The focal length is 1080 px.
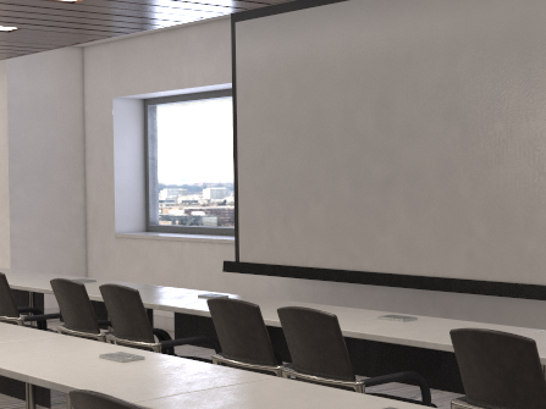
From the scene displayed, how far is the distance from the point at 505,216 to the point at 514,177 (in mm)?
255

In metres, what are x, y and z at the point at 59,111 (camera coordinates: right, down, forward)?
(-2.27, -0.99, 11.80)

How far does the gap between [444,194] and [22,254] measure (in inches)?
233

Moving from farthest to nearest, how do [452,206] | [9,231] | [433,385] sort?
[9,231] > [452,206] > [433,385]

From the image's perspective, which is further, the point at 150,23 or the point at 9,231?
the point at 9,231

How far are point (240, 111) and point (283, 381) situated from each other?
5220 millimetres

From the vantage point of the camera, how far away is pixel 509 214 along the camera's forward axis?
657cm

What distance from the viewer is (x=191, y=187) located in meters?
11.2

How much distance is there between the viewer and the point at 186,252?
1050cm

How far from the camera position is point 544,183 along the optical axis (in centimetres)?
636

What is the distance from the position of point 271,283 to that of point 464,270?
2899 mm

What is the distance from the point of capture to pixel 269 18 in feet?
27.5

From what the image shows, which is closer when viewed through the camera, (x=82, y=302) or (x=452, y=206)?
(x=82, y=302)

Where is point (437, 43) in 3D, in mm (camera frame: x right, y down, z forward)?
(1076, -1054, 7000)

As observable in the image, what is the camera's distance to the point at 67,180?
468 inches

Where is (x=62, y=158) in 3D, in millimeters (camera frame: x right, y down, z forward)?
(-2236, -499, 11835)

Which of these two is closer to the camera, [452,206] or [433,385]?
[433,385]

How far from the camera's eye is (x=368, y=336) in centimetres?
474

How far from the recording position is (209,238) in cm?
1018

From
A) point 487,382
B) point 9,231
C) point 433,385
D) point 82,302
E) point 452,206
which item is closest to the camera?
point 487,382

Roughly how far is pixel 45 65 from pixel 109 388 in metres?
8.53

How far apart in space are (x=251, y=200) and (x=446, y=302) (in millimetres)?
1794

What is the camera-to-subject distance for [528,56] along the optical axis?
21.1 ft
